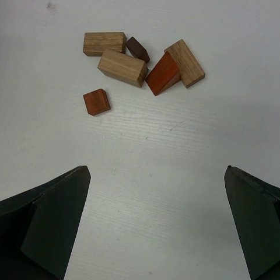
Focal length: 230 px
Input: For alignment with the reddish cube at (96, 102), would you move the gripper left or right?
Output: left
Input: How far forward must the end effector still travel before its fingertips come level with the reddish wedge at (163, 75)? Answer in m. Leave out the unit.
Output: 0.177
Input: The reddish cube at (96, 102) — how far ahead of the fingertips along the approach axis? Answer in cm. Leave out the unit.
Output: 16.5
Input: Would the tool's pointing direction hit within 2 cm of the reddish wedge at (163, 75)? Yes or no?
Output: no
